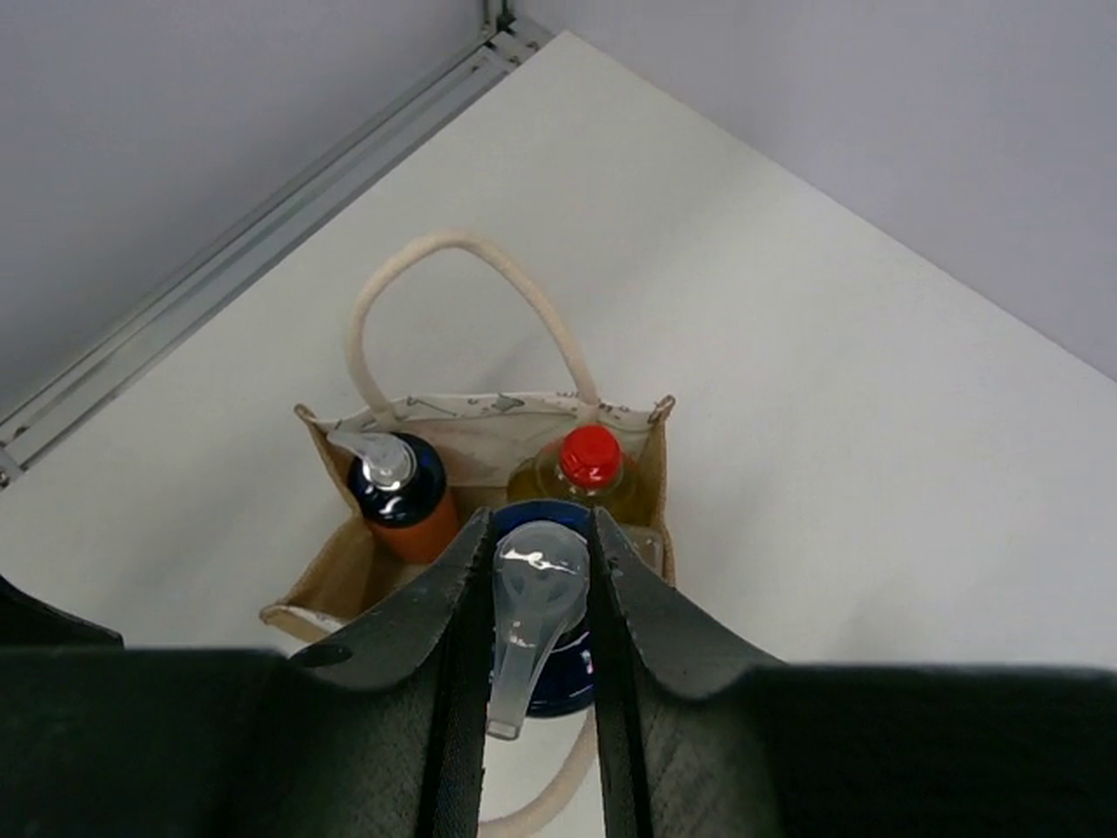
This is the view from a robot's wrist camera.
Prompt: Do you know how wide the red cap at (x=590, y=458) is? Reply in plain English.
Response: 2.9 centimeters

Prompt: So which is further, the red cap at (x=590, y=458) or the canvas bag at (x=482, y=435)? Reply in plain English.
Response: the canvas bag

